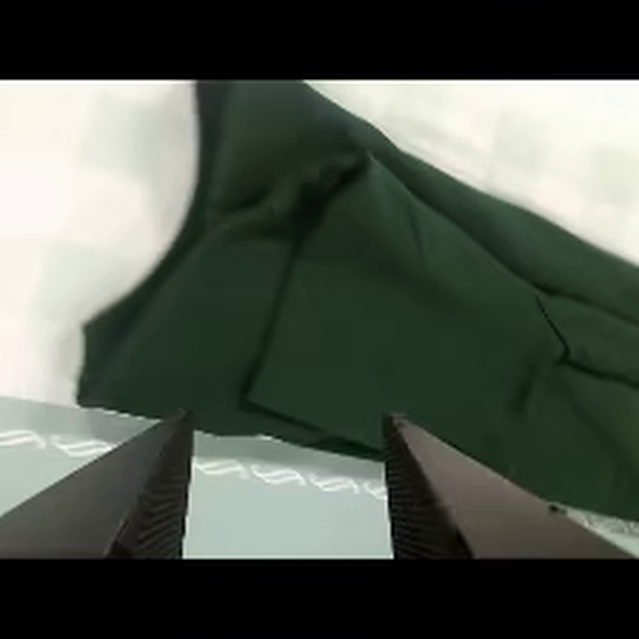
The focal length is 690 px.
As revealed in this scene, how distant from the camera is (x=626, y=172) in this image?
450 millimetres

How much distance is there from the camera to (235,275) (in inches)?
13.57

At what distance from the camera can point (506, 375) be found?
41.5 cm

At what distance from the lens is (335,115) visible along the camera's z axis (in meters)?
0.36

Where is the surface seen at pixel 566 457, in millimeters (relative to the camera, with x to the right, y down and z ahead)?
(170, 81, 435)

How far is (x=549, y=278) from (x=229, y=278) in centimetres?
20.7

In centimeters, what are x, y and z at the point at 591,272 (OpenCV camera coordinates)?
(18.8, -3.7, 43.8)

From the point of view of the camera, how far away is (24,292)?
0.32 m

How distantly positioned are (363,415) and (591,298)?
0.587 feet

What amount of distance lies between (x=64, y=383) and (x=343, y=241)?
0.16 meters

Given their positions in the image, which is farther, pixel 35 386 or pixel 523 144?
pixel 523 144

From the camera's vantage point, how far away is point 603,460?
0.44 meters

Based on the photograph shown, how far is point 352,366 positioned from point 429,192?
111mm

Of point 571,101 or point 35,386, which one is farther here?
point 571,101

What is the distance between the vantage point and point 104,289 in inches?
13.07

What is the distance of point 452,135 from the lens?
0.40 meters

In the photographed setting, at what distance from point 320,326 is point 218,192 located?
87 millimetres

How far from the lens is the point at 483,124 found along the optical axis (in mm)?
411

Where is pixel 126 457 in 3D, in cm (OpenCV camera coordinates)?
(-2.5, 1.9, 10.1)

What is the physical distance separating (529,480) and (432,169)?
0.653 feet
